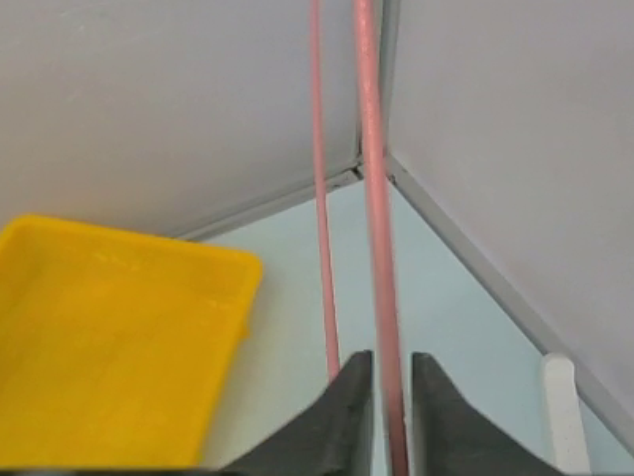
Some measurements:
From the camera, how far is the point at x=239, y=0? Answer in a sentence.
The photo places the point at x=239, y=0 at a depth of 60 cm.
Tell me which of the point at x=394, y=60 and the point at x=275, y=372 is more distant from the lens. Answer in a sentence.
Comparing the point at x=275, y=372 and the point at x=394, y=60, the more distant object is the point at x=394, y=60.
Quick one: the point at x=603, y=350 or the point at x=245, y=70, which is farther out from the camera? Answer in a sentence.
Between the point at x=245, y=70 and the point at x=603, y=350, the more distant from the lens is the point at x=245, y=70.
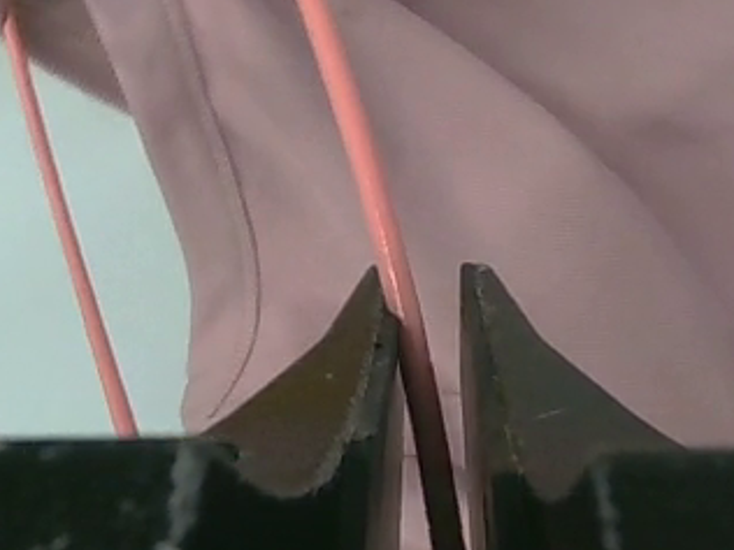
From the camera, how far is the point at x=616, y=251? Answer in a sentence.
The photo places the point at x=616, y=251 at a depth of 30 cm.
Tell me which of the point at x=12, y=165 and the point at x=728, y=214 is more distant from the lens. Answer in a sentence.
Comparing the point at x=728, y=214 and the point at x=12, y=165, the more distant object is the point at x=12, y=165.
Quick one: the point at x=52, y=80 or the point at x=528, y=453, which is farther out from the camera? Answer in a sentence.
Between the point at x=528, y=453 and the point at x=52, y=80, the more distant from the lens is the point at x=52, y=80.
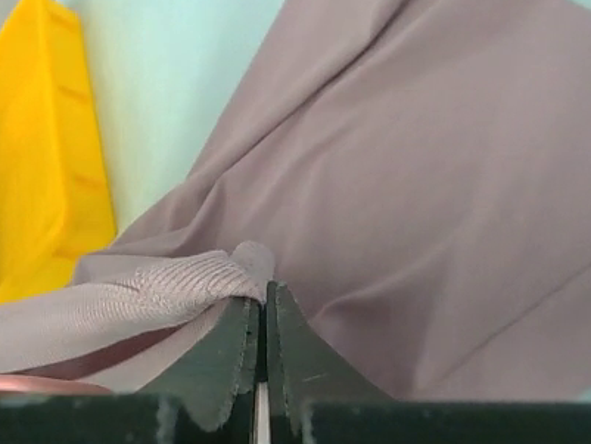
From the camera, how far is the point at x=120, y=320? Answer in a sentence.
The photo places the point at x=120, y=320 at a depth of 18 cm.
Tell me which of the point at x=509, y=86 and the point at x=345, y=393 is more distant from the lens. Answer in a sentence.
Comparing the point at x=345, y=393 and the point at x=509, y=86, the more distant object is the point at x=509, y=86.
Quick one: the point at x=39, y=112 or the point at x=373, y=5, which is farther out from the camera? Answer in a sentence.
Between the point at x=373, y=5 and the point at x=39, y=112, the more distant from the lens is the point at x=39, y=112.
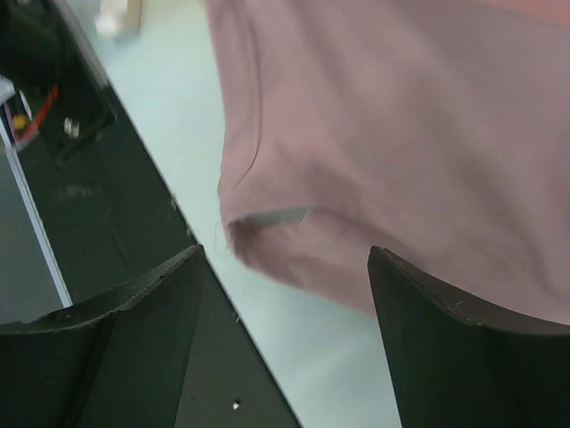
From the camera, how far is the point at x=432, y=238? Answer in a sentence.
The photo places the point at x=432, y=238 at a depth of 22 cm.
